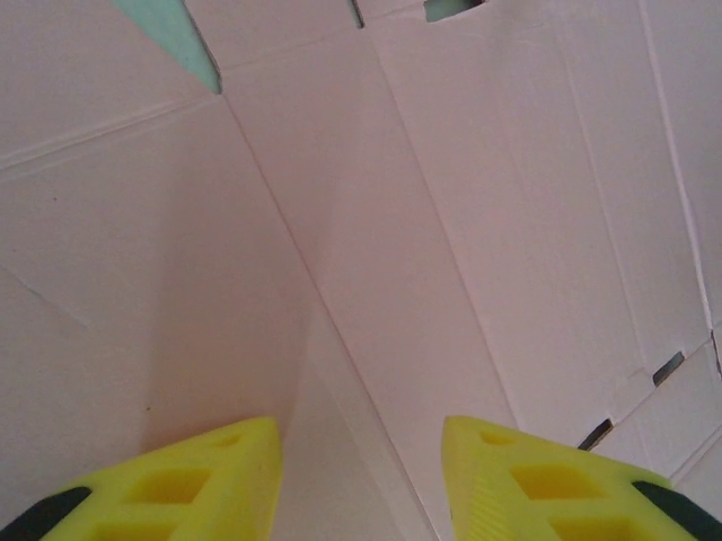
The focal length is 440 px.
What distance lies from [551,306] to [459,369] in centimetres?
4.0

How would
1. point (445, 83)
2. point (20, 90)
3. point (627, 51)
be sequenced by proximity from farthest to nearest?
point (627, 51) → point (445, 83) → point (20, 90)

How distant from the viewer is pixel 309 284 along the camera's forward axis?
3.75 inches

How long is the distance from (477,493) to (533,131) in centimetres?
10.4

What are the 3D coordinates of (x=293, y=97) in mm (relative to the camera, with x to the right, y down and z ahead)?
(-13, -37, 92)

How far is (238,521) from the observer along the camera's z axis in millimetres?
66

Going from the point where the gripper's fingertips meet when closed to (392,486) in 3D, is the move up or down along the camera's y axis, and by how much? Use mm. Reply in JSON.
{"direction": "down", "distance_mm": 18}

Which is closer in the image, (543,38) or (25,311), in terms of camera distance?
(25,311)

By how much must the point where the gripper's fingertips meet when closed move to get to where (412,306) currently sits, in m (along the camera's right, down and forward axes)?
(0.013, -0.027, 0.017)

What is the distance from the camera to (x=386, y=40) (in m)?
0.103

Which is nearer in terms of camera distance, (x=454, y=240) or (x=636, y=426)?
(x=454, y=240)

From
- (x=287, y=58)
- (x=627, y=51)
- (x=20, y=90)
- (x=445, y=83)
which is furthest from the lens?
(x=627, y=51)

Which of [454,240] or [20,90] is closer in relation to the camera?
[20,90]

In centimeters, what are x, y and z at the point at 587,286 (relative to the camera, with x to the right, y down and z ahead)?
(7.7, 0.5, 14.6)

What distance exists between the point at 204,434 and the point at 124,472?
0.016m

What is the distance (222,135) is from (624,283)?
0.144 meters

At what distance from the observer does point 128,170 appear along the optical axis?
0.078m

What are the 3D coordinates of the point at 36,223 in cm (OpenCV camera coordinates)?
(-5.3, -0.8, 7.3)

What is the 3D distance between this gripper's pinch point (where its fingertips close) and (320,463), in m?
0.013

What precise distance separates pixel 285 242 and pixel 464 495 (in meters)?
0.058

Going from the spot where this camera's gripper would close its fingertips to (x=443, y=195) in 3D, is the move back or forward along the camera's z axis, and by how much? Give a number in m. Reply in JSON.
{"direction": "forward", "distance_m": 0.021}

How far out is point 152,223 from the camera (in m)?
0.080

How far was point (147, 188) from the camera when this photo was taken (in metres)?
0.080

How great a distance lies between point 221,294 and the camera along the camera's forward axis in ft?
0.283

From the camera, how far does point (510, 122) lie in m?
0.126

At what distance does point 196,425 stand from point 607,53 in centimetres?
16.9

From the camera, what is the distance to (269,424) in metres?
0.087
